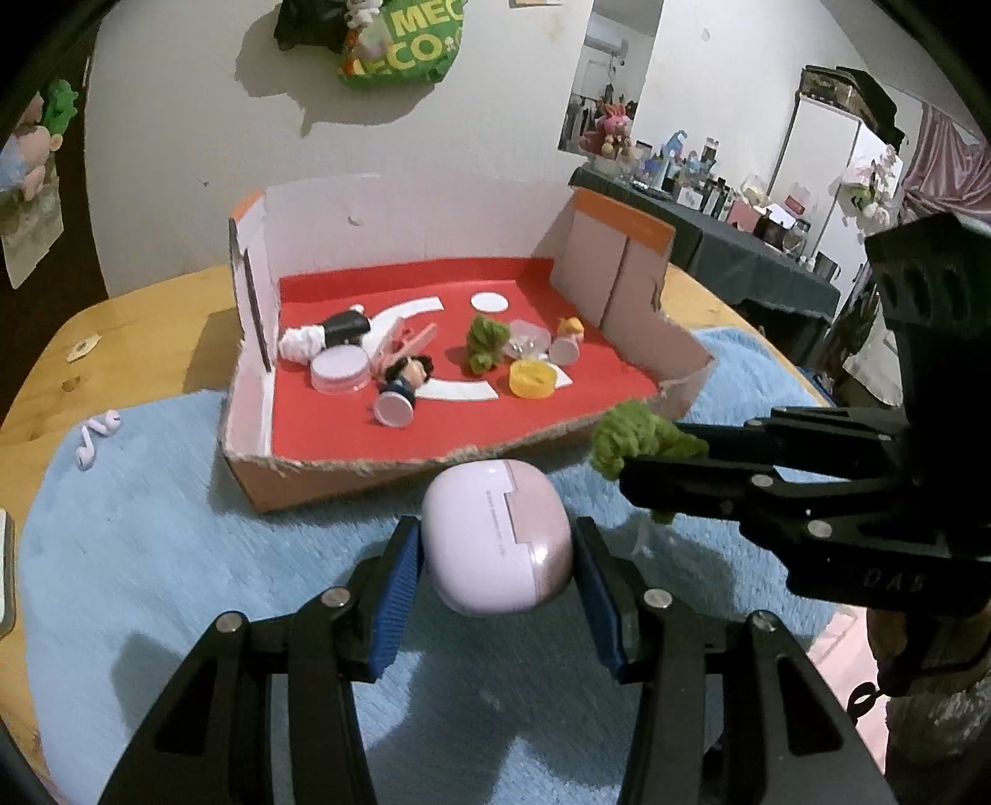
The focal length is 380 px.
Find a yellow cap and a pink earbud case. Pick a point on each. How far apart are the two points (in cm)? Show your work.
Yellow cap: at (531, 378), depth ≈ 23.8 cm
Pink earbud case: at (499, 539), depth ≈ 10.4 cm
Offset across the image ≈ 6.7 cm
Depth offset = 23.8 - 10.4 = 13.4 cm
Total distance = sqrt(offset across the image^2 + depth offset^2) = sqrt(6.7^2 + 13.4^2) = 15.0 cm
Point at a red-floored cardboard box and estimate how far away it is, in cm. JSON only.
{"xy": [261, 477], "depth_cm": 13.4}
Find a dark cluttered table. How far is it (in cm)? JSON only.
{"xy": [744, 248], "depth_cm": 82.9}
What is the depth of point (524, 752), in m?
0.108
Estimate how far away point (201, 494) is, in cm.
15.5
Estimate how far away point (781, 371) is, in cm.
36.3
